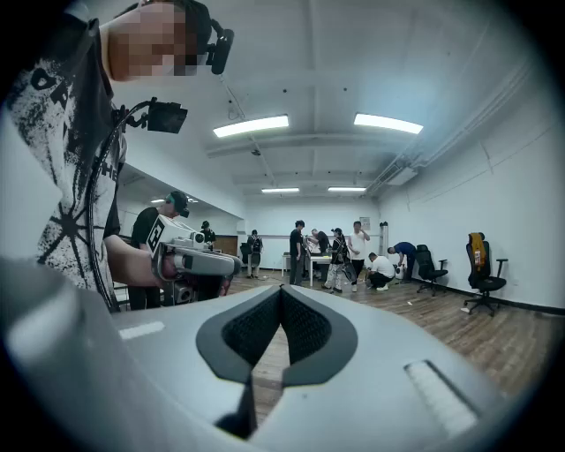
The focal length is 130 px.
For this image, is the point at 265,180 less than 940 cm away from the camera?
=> Yes.
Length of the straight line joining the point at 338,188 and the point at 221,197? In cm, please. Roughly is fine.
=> ~380 cm.
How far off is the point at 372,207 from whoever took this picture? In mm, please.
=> ~5126 mm.
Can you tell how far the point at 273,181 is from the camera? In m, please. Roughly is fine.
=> ~4.59 m.
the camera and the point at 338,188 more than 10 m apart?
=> No.
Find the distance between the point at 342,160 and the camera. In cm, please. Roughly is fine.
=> ~357 cm.
